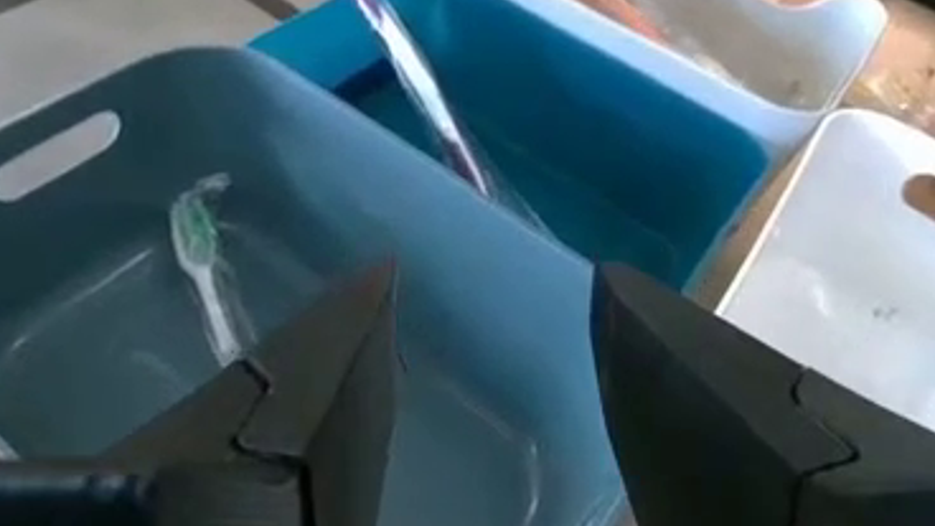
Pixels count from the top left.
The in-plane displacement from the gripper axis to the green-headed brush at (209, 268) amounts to 89 mm to the left and 83 mm down.
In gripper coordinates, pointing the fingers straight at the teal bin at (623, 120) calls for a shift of 77 mm to the right and 49 mm down.
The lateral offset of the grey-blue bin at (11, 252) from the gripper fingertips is 143 mm to the left.
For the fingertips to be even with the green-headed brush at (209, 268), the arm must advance 174 mm.
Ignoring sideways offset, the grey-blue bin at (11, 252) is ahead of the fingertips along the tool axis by 142 mm.
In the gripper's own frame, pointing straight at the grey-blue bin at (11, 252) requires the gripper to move down.
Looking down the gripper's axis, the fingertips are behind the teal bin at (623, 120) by 249 mm.
